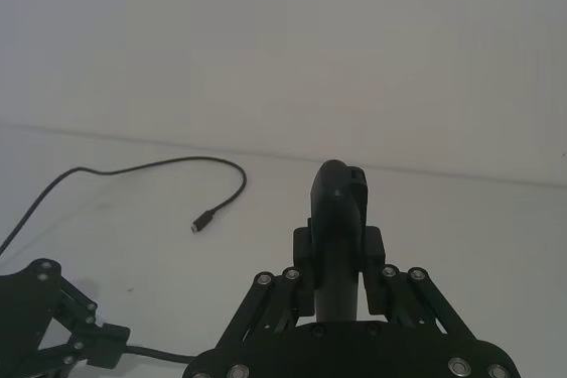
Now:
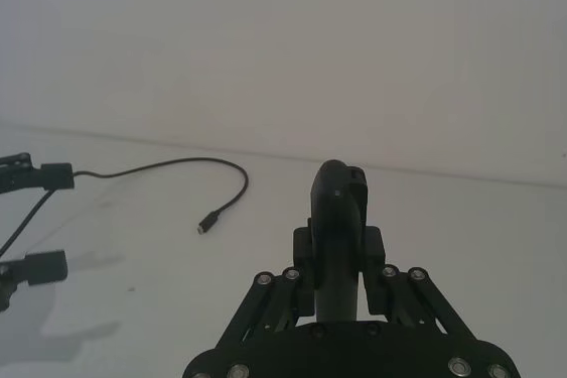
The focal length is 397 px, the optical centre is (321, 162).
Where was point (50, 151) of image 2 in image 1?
[51, 150]
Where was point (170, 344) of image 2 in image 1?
[167, 342]
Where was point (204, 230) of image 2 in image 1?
[198, 228]
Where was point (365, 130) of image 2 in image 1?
[364, 130]
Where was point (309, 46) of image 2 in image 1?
[308, 45]
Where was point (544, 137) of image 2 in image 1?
[543, 137]
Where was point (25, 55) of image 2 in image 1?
[24, 54]
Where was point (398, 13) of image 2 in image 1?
[397, 12]
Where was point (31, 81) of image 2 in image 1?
[30, 79]
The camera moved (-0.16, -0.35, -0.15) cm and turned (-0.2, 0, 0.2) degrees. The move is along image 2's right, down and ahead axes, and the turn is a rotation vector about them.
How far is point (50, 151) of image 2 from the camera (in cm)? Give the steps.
Same point in image 1: (51, 150)
Lens distortion: small
With the camera's turn undone = (51, 150) rotated by (0.2, 0, -0.2) degrees = (51, 150)
Parallax in x = 51 − 50 = 1 px, too small to triangulate
Depth ≈ 60.6 cm
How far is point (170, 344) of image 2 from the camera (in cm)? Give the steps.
Same point in image 1: (167, 342)
Lens distortion: small
With the camera's turn undone = (167, 342) rotated by (0.2, 0, -0.2) degrees = (168, 341)
Parallax in y = 341 − 344 = -3 px, too small to triangulate
Depth ≈ 31.4 cm
